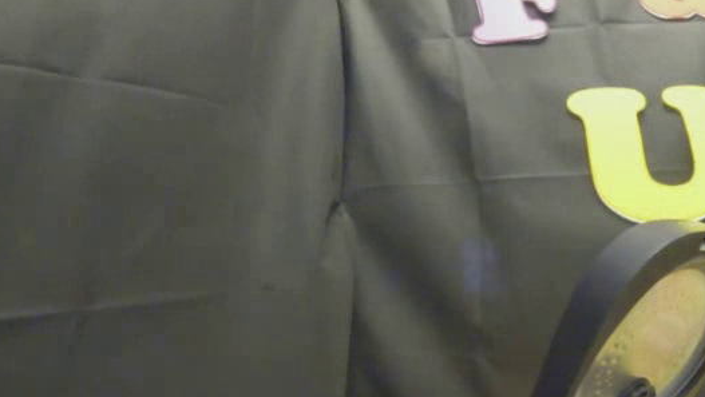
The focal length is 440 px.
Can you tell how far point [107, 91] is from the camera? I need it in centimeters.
Maybe 65.5 cm.
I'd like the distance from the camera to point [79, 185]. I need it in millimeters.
Roughly 586 mm.
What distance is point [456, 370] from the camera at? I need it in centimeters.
81.9 cm, roughly.
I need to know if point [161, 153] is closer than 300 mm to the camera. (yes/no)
No.
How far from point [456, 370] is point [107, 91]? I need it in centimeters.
Roughly 93.3 cm in a straight line.
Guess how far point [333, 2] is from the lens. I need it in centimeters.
It's 125.3 cm away.
